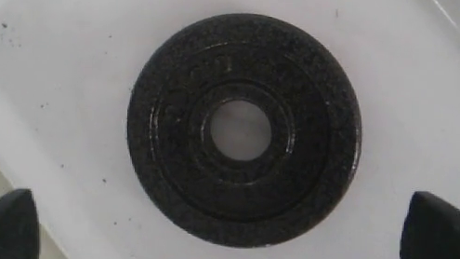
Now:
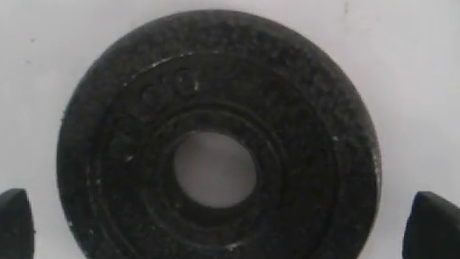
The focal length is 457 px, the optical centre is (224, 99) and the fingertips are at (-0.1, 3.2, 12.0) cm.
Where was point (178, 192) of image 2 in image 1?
[214, 146]
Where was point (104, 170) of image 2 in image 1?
[160, 129]
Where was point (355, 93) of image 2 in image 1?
[342, 71]
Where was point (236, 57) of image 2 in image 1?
[258, 46]
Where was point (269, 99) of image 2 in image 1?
[280, 76]
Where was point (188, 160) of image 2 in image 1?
[220, 125]
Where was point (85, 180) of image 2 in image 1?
[148, 134]
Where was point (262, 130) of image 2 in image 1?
[276, 98]
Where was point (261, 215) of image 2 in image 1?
[275, 160]
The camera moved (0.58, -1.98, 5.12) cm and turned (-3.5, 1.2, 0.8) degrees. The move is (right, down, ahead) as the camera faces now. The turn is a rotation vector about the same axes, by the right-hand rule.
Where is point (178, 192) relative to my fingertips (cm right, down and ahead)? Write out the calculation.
Same point in image 1: (214, 146)
Lens distortion: small
With the camera's turn undone = (214, 146) rotated by (3.5, -1.2, -0.8) degrees = (205, 118)
Shift in y = 118 - 192 = -74 px
Pixels from centre = 118 - 99 = 19 px
Depth = (focal length * move down - pixels from centre * move ahead) / shift = (457 * (-1.98) - 19 * 5.12) / (-74) = (-904.86 - 97.28) / (-74) = -1002.14 / (-74) = 13.5 cm
Right of the camera = (x - centre x) * depth / focal length = (178 - 224) * 13.5 / 457 = -1.4 cm
Down from the camera = (y - centre y) * depth / focal length = (192 - 99) * 13.5 / 457 = 2.7 cm
From the fingertips = (right, down, depth) - fingertips = (-1.4, 2.7, 13.5) - (-0.1, 3.2, 12.0) = (-1.3, -0.5, 1.5) cm
If I closed now, would that point be between the fingertips? no
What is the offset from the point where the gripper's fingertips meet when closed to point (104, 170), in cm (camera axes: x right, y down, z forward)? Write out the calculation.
Same point in image 1: (160, 129)
Lens distortion: small
With the camera's turn undone = (160, 129) rotated by (3.5, -1.2, -0.8) degrees = (151, 102)
Shift in y = 102 - 170 = -68 px
Pixels from centre = 102 - 99 = 3 px
Depth = (focal length * move down - pixels from centre * move ahead) / shift = (457 * (-1.98) - 3 * 5.12) / (-68) = (-904.86 - 15.36) / (-68) = -920.22 / (-68) = 13.5 cm
Right of the camera = (x - centre x) * depth / focal length = (104 - 224) * 13.5 / 457 = -3.5 cm
Down from the camera = (y - centre y) * depth / focal length = (170 - 99) * 13.5 / 457 = 2.1 cm
From the fingertips = (right, down, depth) - fingertips = (-3.5, 2.1, 13.5) - (-0.1, 3.2, 12.0) = (-3.4, -1.1, 1.5) cm
If I closed now, would that point be between the fingertips? no
